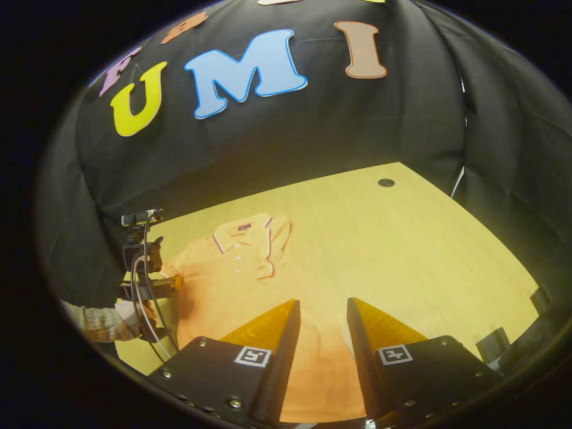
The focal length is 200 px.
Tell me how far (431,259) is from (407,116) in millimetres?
548

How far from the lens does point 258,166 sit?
2.133 feet

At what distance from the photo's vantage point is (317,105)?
0.495 m

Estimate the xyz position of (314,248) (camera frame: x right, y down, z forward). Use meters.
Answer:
(0.062, 0.085, 0.407)

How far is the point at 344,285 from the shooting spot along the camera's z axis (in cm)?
30.4

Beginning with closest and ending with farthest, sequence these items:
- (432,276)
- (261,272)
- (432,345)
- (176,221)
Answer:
(432,345), (432,276), (261,272), (176,221)

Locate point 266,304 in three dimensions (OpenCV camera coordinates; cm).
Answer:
(-4.4, 18.6, 31.3)

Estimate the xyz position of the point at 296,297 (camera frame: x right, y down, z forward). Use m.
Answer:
(0.013, 0.168, 0.310)

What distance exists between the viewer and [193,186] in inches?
27.21

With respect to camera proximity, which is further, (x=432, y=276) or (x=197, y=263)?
(x=197, y=263)

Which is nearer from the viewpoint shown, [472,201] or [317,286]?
[317,286]

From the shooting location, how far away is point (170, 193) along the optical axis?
70.6 centimetres

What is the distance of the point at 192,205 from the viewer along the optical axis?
0.754 m

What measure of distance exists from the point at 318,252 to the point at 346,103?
51.2 cm

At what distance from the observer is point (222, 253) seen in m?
0.479

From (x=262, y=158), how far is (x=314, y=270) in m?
0.460

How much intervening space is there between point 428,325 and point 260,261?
1.155 ft

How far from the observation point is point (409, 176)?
53.9 centimetres

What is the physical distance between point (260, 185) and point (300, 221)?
284mm

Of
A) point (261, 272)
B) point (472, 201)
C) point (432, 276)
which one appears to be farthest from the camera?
point (472, 201)

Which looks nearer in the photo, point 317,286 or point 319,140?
point 317,286

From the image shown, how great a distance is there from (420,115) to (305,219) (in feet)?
1.863

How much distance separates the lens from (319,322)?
25.6cm
